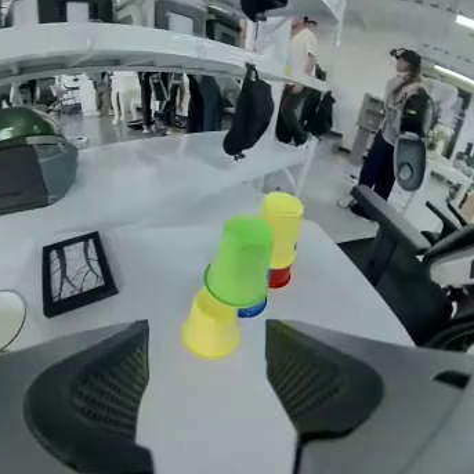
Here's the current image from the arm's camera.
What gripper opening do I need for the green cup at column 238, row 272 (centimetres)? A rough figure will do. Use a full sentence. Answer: To fit around the green cup at column 238, row 272, the fingers should spread 5 centimetres.
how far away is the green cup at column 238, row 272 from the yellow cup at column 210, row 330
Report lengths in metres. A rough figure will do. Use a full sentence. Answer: The yellow cup at column 210, row 330 and the green cup at column 238, row 272 are 0.08 metres apart.
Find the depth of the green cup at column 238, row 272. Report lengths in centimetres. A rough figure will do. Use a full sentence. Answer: The green cup at column 238, row 272 sits 19 centimetres from the camera.
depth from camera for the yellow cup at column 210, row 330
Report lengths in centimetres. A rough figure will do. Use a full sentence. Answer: In camera coordinates, the yellow cup at column 210, row 330 has a depth of 21 centimetres.
